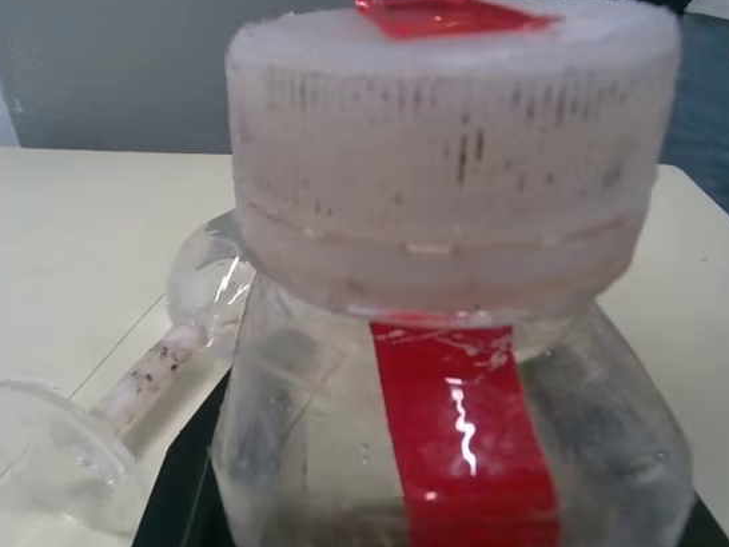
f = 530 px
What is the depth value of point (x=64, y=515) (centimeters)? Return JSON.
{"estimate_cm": 20.1}
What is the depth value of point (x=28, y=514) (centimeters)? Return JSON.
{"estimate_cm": 20.2}
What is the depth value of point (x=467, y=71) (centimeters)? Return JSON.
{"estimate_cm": 8.8}
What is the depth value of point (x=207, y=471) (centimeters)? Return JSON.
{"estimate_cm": 6.5}
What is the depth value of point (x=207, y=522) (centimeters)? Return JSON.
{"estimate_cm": 6.0}
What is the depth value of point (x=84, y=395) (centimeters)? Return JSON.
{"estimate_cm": 25.6}
